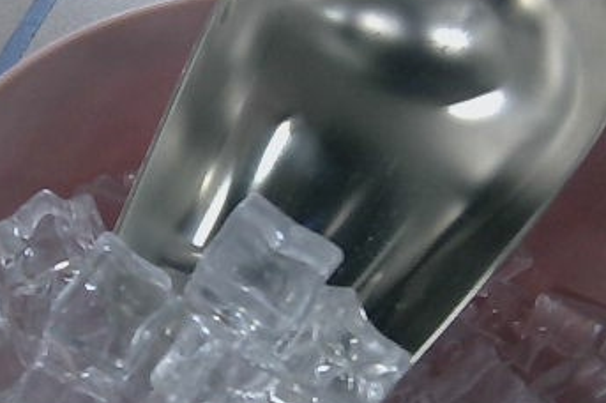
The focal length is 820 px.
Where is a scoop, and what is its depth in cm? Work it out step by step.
Pixel: (405, 71)
Edge pixels: (218, 4), (570, 174)
Apparent size = √((570 − 218)² + (174 − 4)²) = 391 px
Real size ≈ 9.6 cm
Distance = focal length × real size ÷ apparent size = 820 × 9.6 ÷ 391 = 20.1 cm
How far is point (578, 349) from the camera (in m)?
0.23
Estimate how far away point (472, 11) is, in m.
0.20
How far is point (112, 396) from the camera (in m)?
0.18
